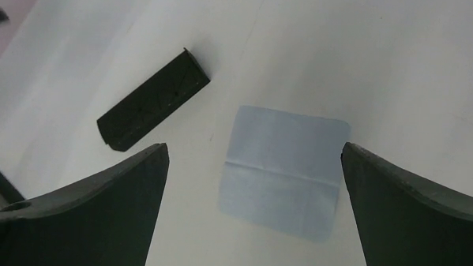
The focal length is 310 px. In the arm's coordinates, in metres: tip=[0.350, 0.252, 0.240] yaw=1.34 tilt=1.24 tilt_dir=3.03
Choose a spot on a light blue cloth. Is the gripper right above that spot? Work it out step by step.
Light blue cloth: pixel (281, 178)
Where the gripper would land: (317, 190)
Error right in the picture ≈ -0.042 m
Error up in the picture ≈ 0.015 m
Picture right, in the arm's axes = (cos(yaw), sin(yaw)) = (cos(1.34), sin(1.34)) = (0.229, 0.973)
Picture up, in the arm's axes = (-sin(yaw), cos(yaw)) = (-0.973, 0.229)
Move = error right × picture right + error up × picture up = -0.042 × (0.229, 0.973) + 0.015 × (-0.973, 0.229) = (-0.024, -0.037) m
New position = tip + move = (0.350, 0.252) + (-0.024, -0.037) = (0.326, 0.215) m
Length of the move = √((-0.024)² + (-0.037)²) = 0.044 m
Lined up (within 0.02 m)? 0.044 ≥ 0.02, so no
